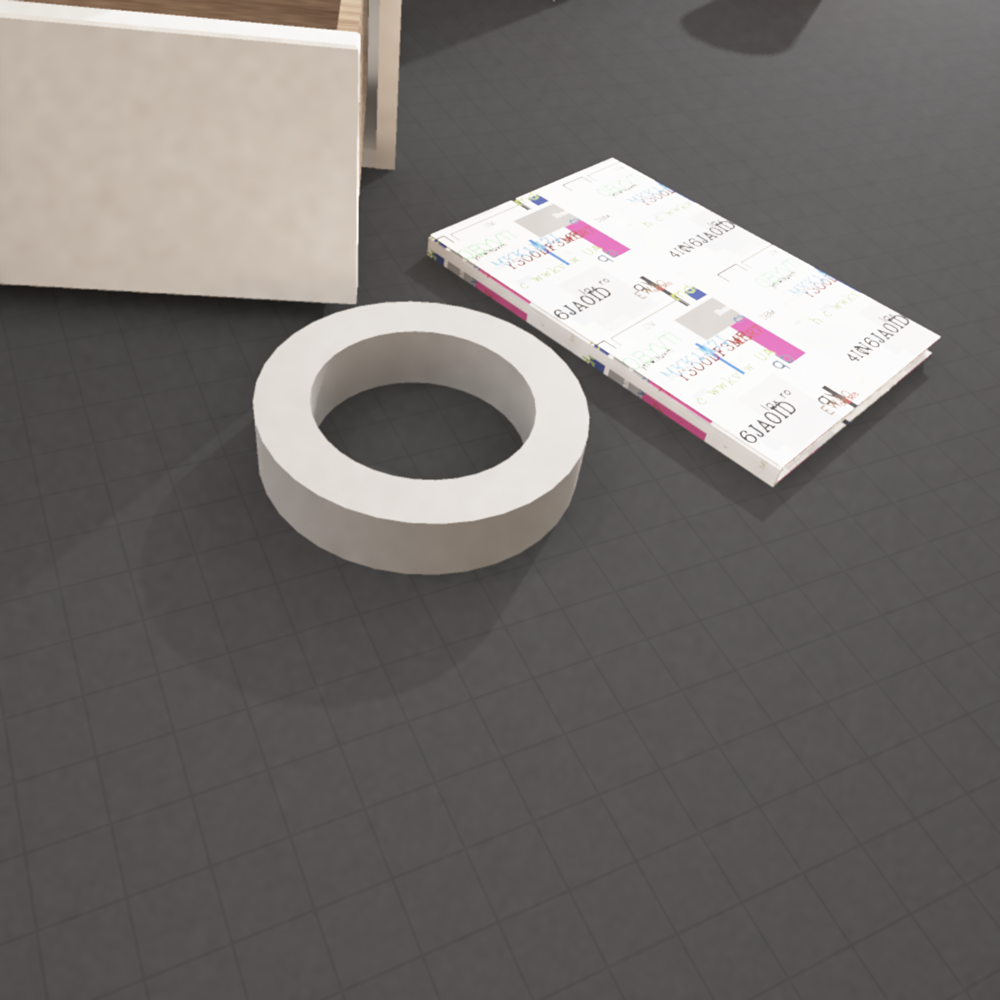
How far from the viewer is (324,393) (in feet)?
1.131

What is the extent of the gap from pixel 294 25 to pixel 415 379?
0.248m

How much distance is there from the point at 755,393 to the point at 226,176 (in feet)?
0.688

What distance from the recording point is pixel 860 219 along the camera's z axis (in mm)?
501

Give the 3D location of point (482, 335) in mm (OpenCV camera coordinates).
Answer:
(-6, -60, 357)

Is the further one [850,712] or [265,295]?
[265,295]

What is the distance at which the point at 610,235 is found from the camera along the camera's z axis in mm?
444

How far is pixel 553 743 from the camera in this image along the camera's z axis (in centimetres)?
27.2

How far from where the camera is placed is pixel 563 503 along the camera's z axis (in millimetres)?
325

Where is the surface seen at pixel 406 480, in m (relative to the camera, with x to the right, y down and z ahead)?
(-0.029, -0.006, 0.302)

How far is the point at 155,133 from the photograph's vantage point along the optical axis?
32.8cm

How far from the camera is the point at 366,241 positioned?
1.427 feet

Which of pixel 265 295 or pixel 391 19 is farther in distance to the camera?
pixel 391 19

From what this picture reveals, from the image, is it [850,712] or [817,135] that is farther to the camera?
[817,135]

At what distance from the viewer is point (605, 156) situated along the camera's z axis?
0.517 m

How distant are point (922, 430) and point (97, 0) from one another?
1.446 ft

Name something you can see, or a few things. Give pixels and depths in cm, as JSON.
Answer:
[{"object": "book", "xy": [688, 312], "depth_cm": 40.8}]

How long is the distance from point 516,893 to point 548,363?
0.183 m
